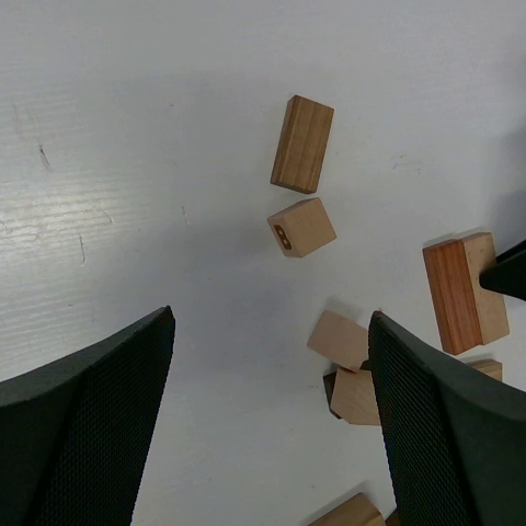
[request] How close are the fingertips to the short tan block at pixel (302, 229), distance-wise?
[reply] The fingertips are 13.0 cm from the short tan block at pixel (302, 229).
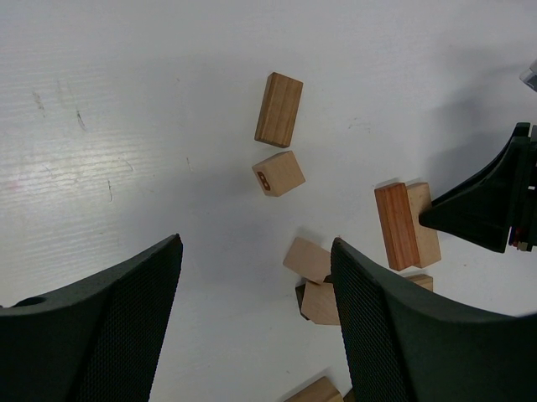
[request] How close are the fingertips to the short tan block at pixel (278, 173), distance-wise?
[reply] The fingertips are 12.9 cm from the short tan block at pixel (278, 173).
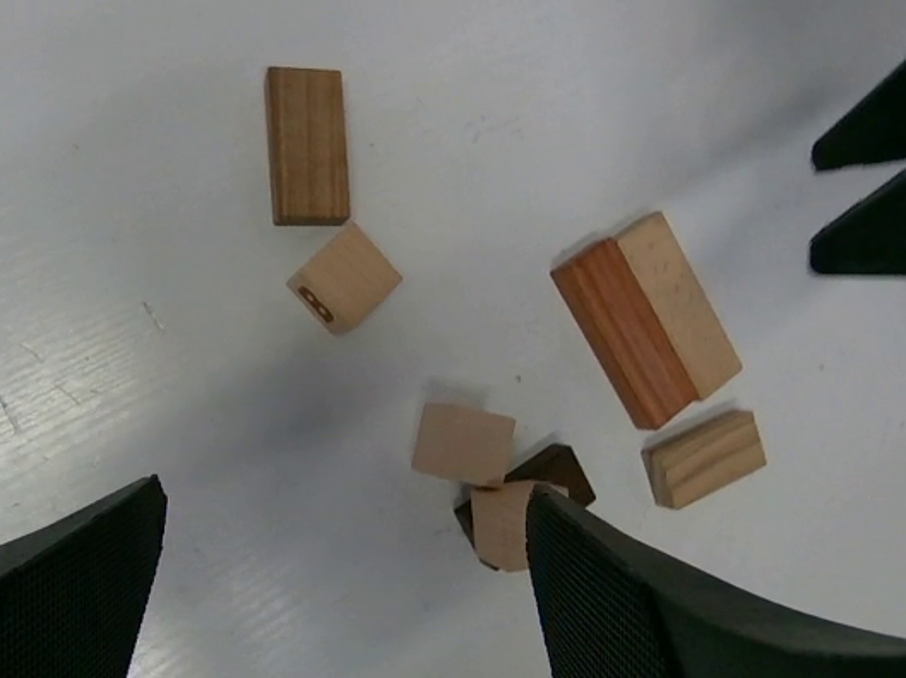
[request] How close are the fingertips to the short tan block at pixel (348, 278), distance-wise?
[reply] The fingertips are 12.5 cm from the short tan block at pixel (348, 278).
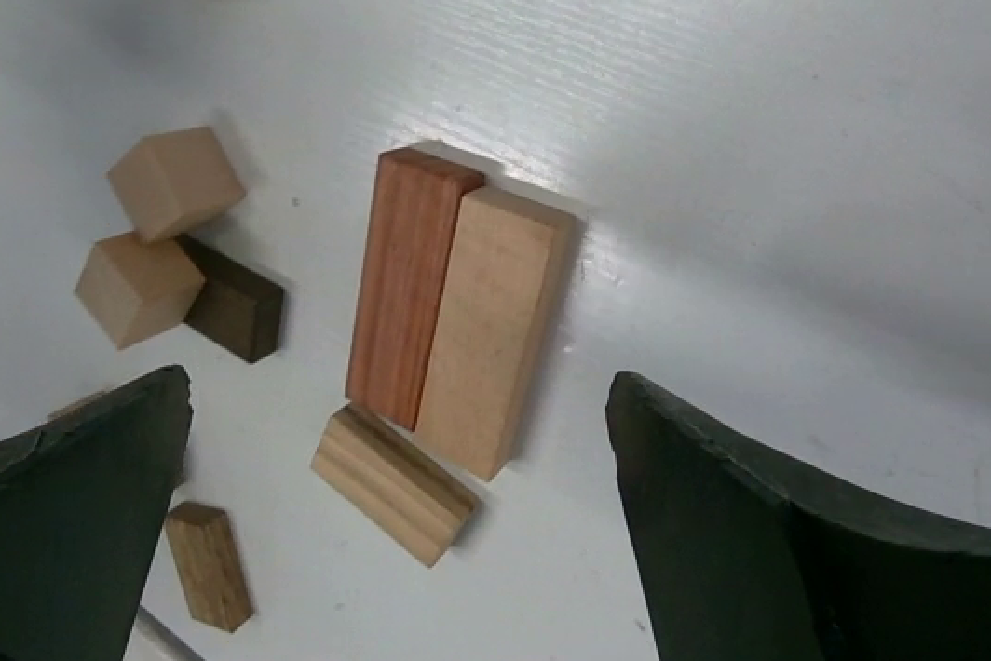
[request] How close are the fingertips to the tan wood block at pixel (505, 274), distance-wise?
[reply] The fingertips are 6.9 cm from the tan wood block at pixel (505, 274).
